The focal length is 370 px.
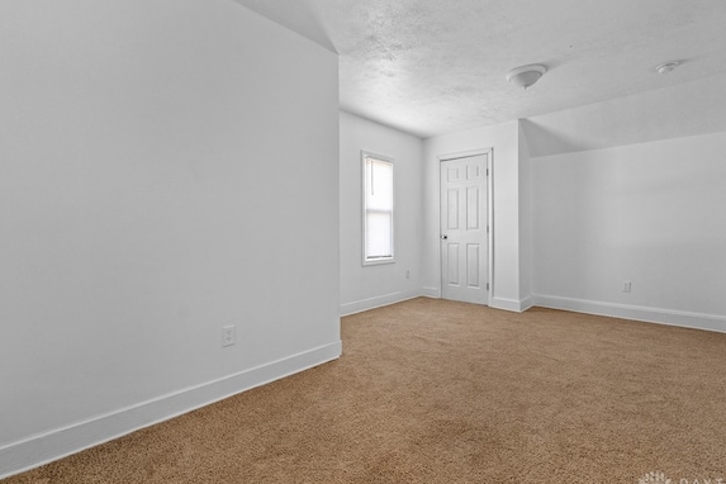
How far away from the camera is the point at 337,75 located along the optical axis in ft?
9.76

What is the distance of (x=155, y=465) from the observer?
1.65 metres

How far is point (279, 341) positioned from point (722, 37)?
12.9ft

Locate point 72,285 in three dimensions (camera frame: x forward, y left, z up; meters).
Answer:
(1.75, 1.35, -0.20)

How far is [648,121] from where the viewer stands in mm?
3871

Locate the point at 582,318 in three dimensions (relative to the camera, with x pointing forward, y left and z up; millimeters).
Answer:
(4288, -2586, -900)

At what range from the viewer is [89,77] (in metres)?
1.78

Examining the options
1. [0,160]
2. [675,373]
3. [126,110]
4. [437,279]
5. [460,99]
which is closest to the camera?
[0,160]

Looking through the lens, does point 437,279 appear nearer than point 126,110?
No

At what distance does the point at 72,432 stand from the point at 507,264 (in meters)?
4.48

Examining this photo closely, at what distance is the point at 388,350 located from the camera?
3.18m

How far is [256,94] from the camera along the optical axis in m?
2.45

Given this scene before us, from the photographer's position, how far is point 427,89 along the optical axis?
3692 mm

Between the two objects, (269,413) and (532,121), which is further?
(532,121)

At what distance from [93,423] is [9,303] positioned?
68 cm

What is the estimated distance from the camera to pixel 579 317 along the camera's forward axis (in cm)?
435

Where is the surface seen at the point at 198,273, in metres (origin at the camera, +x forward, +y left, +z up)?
(2.18, 0.96, -0.18)

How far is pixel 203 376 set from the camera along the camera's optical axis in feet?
7.29

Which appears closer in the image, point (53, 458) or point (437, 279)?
point (53, 458)

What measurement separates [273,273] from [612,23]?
2.92m

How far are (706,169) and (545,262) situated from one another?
1949 millimetres

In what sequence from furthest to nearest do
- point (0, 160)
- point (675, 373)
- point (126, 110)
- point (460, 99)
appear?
1. point (460, 99)
2. point (675, 373)
3. point (126, 110)
4. point (0, 160)

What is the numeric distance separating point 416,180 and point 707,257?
11.6ft
